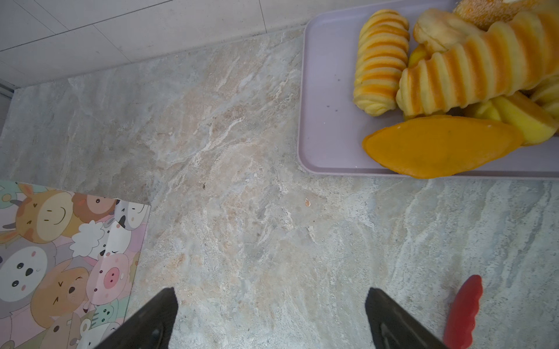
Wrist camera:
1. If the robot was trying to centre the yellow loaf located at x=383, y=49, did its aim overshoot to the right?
No
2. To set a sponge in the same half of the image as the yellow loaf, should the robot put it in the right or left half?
Right
